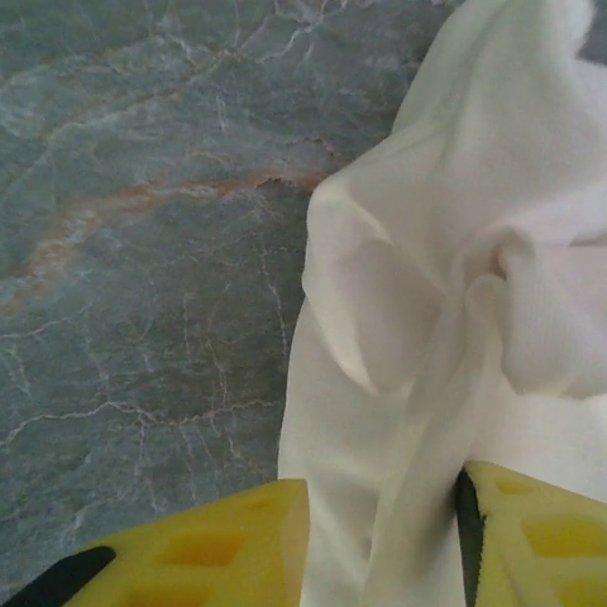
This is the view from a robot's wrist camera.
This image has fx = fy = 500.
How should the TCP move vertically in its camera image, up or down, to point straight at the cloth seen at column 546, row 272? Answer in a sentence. Move up in the image.
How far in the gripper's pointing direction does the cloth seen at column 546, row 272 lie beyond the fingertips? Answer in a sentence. The cloth seen at column 546, row 272 is 2.9 centimeters ahead.
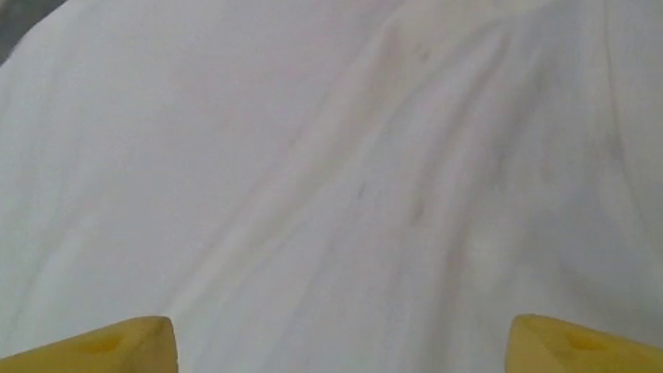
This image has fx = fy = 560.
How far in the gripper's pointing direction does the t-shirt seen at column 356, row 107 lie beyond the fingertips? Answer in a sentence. The t-shirt seen at column 356, row 107 is 14.6 centimeters ahead.
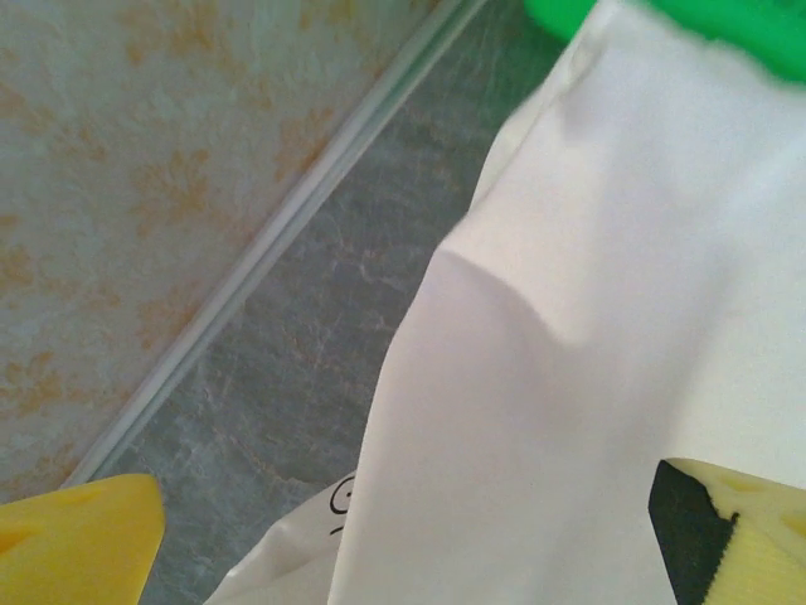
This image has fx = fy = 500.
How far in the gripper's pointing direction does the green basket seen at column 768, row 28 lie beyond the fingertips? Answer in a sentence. The green basket seen at column 768, row 28 is 9.7 centimeters ahead.
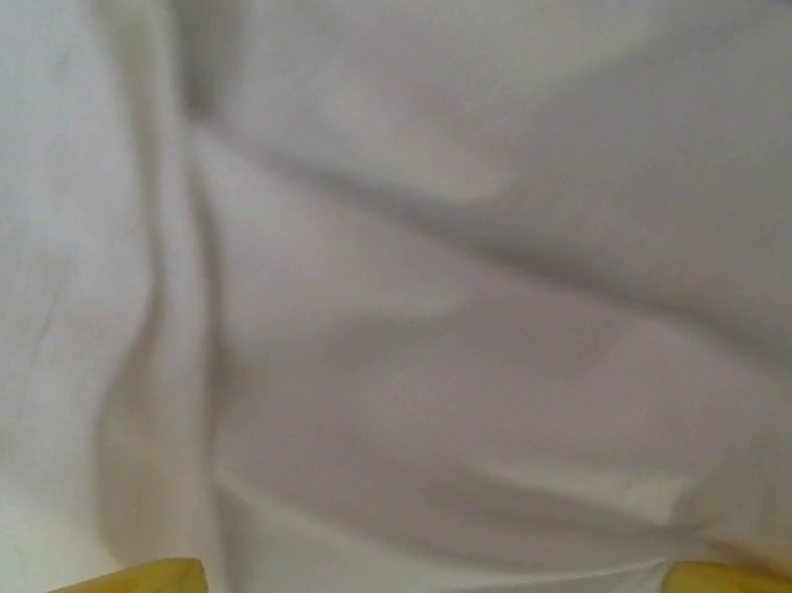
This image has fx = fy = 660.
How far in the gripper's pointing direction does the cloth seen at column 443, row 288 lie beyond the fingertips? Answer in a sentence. The cloth seen at column 443, row 288 is 2.0 centimeters ahead.
